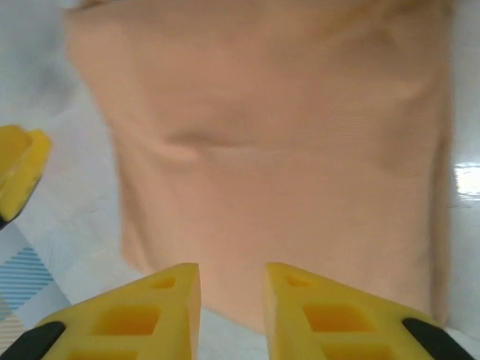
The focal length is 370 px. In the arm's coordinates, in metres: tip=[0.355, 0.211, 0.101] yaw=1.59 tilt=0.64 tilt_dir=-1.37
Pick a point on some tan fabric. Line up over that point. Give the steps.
Tan fabric: at (273, 98)
Where the gripper would land: (346, 143)
Gap right in the picture ≈ -0.032 m
Gap up in the picture ≈ 0.013 m
Picture right, in the arm's axes = (cos(yaw), sin(yaw)) = (cos(1.59), sin(1.59)) = (-0.019, 1.000)
Picture up, in the arm's axes = (-sin(yaw), cos(yaw)) = (-1.000, -0.019)
Move = gap right * picture right + gap up * picture up = -0.032 * (-0.019, 1.000) + 0.013 * (-1.000, -0.019) = (-0.012, -0.032) m
Target = tip + move = (0.355, 0.211) + (-0.012, -0.032) = (0.343, 0.179) m
Length of the move = sqrt((-0.012)^2 + (-0.032)^2) = 0.034 m
Lined up already (within 0.02 m)? 0.034 >= 0.02, so no
